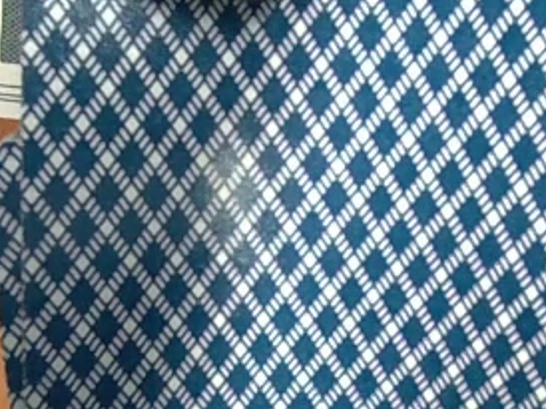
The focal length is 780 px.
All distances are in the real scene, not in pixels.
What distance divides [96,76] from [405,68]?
2.7 cm

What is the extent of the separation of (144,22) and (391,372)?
0.038 m

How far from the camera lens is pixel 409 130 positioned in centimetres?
6.7

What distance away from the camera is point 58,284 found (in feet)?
0.235

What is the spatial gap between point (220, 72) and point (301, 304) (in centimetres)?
2.2

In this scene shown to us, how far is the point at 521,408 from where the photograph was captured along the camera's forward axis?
0.227 feet

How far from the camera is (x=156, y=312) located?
0.073 m

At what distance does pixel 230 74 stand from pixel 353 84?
0.035 ft

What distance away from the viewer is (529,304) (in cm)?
6.8

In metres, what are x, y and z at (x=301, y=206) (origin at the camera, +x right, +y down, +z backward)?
(0.003, 0.000, -0.070)

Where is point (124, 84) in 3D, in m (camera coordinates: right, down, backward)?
(-0.013, -0.010, -0.068)

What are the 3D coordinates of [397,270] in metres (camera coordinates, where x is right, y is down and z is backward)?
(0.011, 0.006, -0.070)

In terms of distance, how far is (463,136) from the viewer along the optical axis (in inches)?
2.61

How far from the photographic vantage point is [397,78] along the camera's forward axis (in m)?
0.066

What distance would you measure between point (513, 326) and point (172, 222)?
32 mm

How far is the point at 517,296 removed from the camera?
0.068 meters

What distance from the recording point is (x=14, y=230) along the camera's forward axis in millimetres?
70
